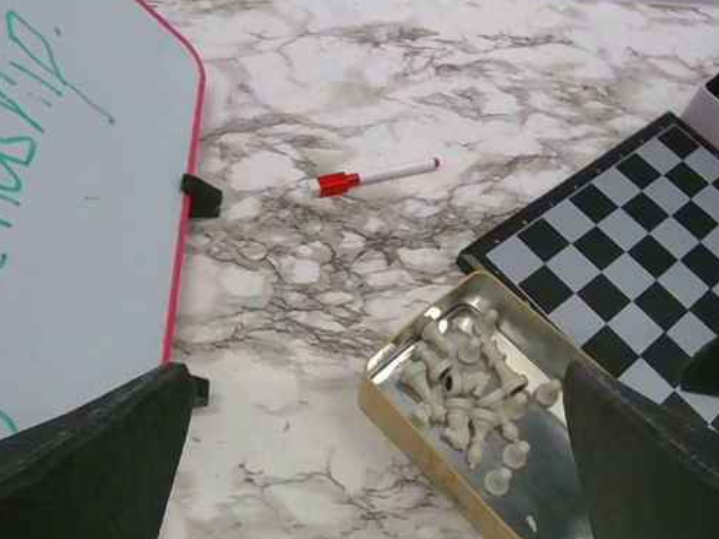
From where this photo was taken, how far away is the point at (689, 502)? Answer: 8.1 cm
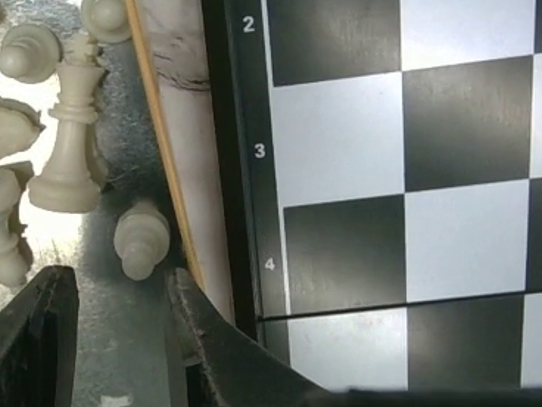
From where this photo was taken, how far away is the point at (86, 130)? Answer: 16.4 cm
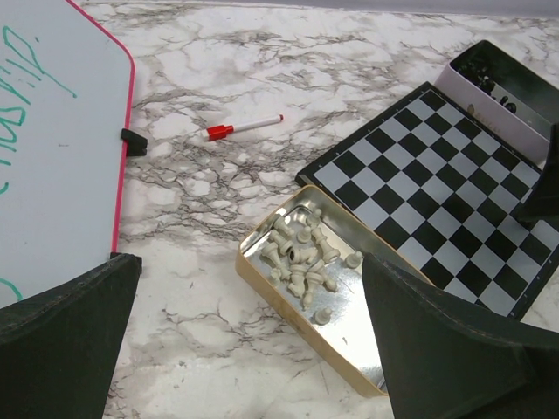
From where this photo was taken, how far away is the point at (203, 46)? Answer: 55.4 cm
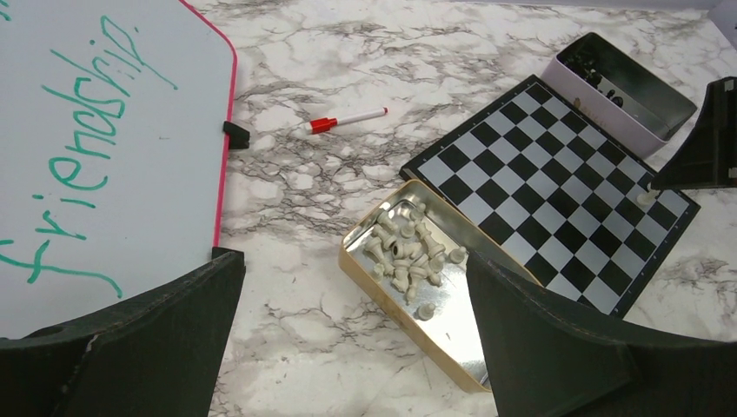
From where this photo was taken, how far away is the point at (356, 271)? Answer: 36.8 cm
